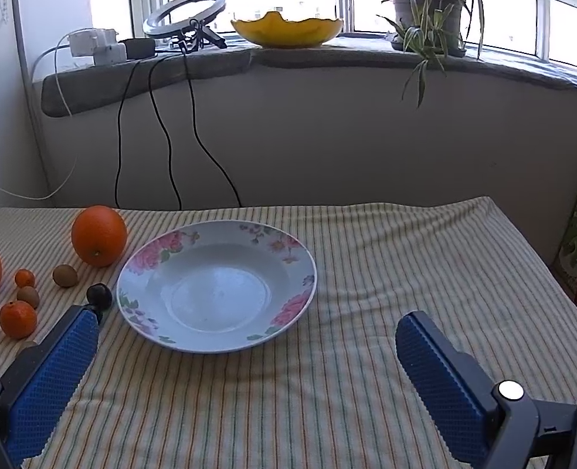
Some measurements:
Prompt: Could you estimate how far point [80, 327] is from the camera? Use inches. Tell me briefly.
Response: 3.5 inches, roughly.

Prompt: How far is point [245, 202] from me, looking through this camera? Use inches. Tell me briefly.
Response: 25.4 inches, roughly.

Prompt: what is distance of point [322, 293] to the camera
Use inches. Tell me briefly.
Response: That's 13.0 inches.

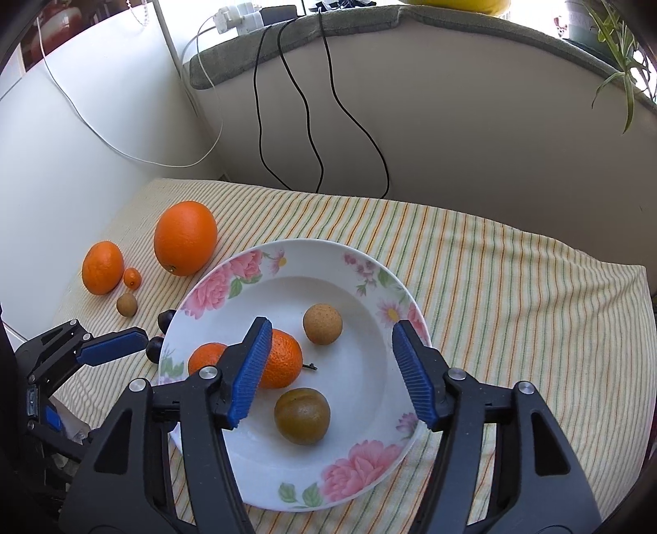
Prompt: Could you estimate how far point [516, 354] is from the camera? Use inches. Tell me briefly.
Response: 5.1 inches, roughly.

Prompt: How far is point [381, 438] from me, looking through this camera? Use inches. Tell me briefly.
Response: 4.0 inches, roughly.

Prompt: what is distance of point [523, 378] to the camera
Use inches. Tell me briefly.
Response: That's 4.6 inches.

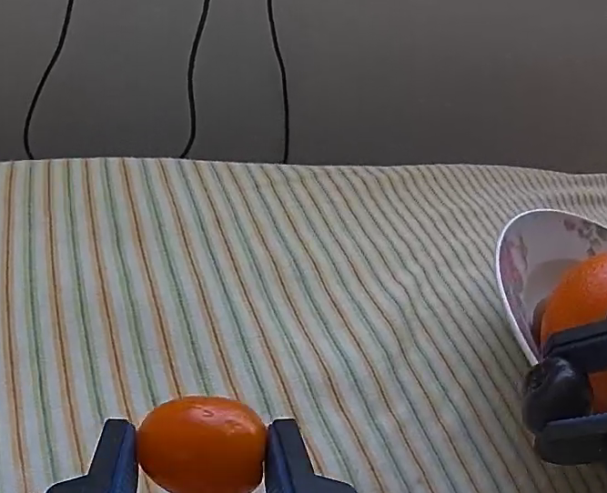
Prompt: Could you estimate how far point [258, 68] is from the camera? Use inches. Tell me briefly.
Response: 16.9 inches, roughly.

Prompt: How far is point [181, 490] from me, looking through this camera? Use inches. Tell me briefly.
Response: 4.1 inches, roughly.

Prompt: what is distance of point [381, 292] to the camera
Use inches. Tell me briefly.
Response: That's 9.4 inches.

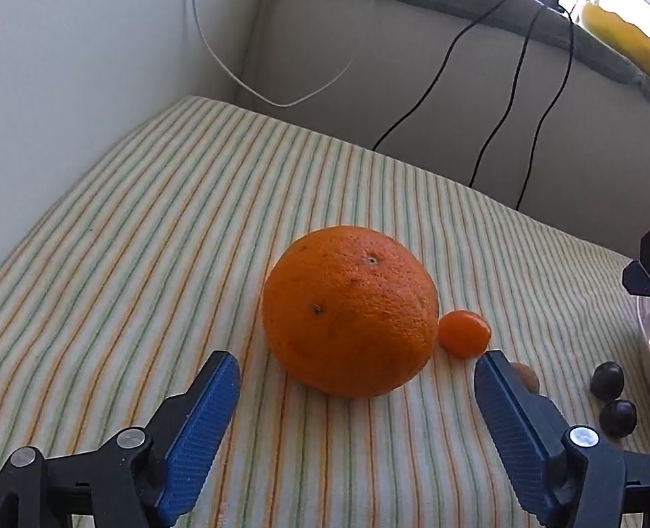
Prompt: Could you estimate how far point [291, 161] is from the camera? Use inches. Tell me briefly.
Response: 10.9 inches, roughly.

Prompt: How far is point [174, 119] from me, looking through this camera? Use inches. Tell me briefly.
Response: 10.7 inches, roughly.

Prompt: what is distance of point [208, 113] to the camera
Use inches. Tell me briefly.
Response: That's 11.4 inches.

